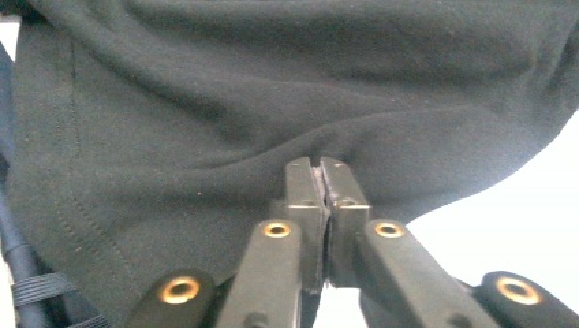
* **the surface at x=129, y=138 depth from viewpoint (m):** 0.14
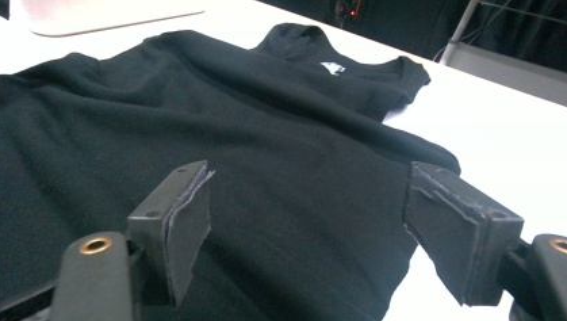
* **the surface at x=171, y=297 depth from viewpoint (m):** 0.07
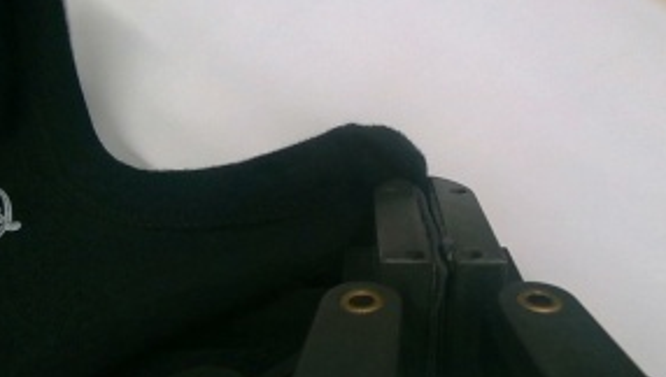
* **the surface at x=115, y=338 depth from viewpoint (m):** 0.11
